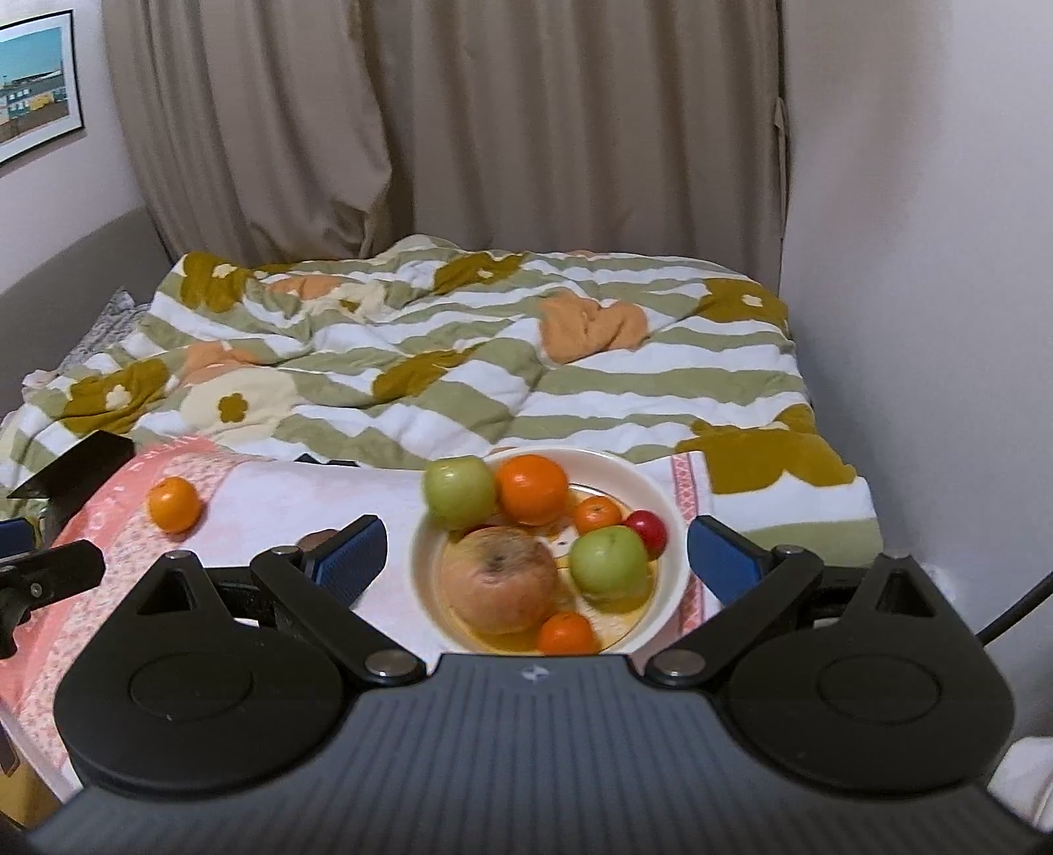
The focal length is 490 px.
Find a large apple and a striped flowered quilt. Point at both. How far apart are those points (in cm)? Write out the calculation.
Large apple: at (459, 485), depth ≈ 33.9 cm
Striped flowered quilt: at (414, 354), depth ≈ 93.5 cm
Gap across the image ≈ 23.7 cm
Depth gap = 93.5 - 33.9 = 59.6 cm
Straight-line distance = sqrt(gap across the image^2 + depth gap^2) = sqrt(23.7^2 + 59.6^2) = 64.1 cm
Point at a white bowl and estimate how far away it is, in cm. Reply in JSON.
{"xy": [597, 470], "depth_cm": 39.7}
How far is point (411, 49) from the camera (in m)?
1.045
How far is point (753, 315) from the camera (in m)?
0.966
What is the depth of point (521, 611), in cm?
27.2
